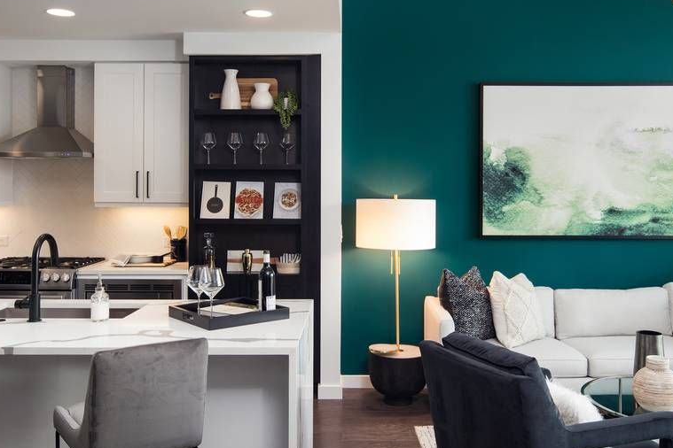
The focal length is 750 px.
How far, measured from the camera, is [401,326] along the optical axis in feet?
17.9

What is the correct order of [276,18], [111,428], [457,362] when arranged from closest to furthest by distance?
[111,428], [457,362], [276,18]

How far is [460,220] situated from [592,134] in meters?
1.12

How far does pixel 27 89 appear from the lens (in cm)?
568

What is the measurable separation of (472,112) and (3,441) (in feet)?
12.3

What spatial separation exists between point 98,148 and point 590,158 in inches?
138

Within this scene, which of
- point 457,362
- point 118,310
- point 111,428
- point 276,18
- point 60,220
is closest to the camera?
point 111,428

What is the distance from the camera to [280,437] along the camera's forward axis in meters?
2.95

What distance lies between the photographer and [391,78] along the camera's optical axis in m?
5.41

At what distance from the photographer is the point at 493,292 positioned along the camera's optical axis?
4780 millimetres

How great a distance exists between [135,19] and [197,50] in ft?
1.63

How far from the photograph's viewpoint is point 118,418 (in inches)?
90.5

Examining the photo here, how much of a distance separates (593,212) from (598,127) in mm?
607

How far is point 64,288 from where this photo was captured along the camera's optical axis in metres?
4.94

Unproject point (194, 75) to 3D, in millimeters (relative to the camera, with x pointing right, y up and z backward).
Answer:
(-982, 1028, -5255)

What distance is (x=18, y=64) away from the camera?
5552mm

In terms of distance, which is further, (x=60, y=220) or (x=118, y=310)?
(x=60, y=220)

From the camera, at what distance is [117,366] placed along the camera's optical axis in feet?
7.47

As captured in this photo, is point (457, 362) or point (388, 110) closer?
point (457, 362)

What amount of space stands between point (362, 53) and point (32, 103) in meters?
2.49

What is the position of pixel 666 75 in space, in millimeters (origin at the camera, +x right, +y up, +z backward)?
(2371, 1064, -5345)

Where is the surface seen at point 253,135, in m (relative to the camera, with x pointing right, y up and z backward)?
(-0.58, 0.62, -5.30)
